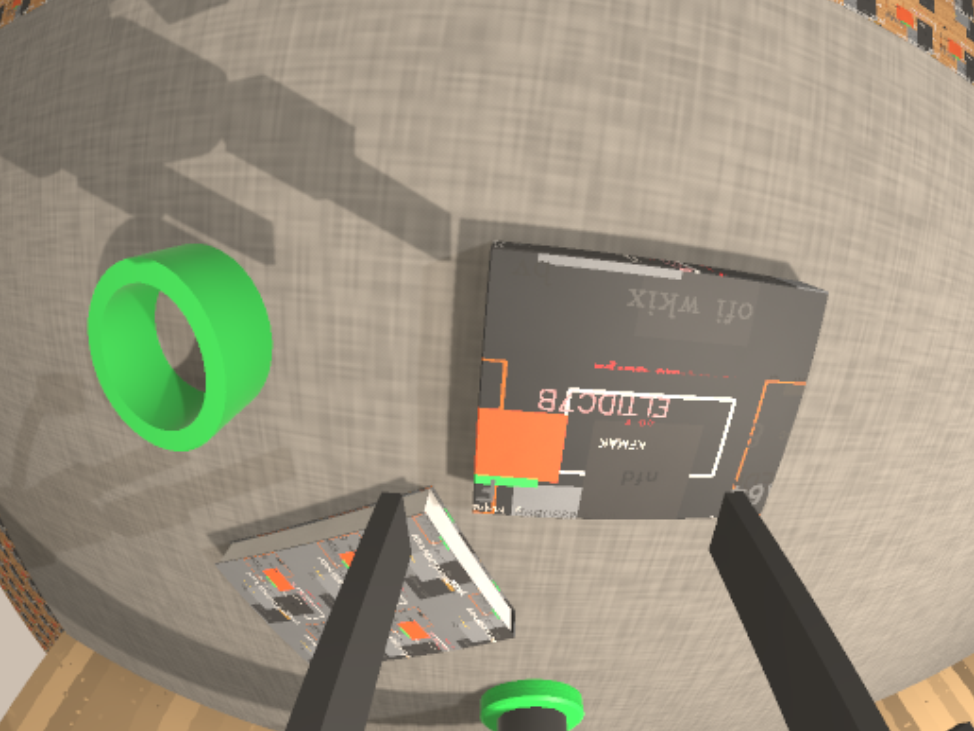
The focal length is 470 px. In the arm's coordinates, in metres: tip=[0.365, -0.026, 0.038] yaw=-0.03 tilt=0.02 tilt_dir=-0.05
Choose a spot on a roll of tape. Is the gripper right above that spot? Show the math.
Roll of tape: pixel (140, 356)
Where the gripper would land: (540, 362)
Offset right in the picture ≈ -0.227 m
Offset up in the picture ≈ -0.007 m
Picture right, in the arm's axes = (cos(yaw), sin(yaw)) = (cos(-0.03), sin(-0.03)) = (1.000, -0.030)
Picture up, in the arm's axes = (-sin(yaw), cos(yaw)) = (0.030, 1.000)
Move = offset right × picture right + offset up × picture up = -0.227 × (1.000, -0.030) + (-0.007) × (0.030, 1.000) = (-0.227, 0.000) m
Goal = tip + move = (0.365, -0.026) + (-0.227, 0.000) = (0.138, -0.026) m
Distance to move = √((-0.227)² + 0.000²) = 0.227 m
Lined up (within 0.02 m)? 0.227 ≥ 0.02, so no
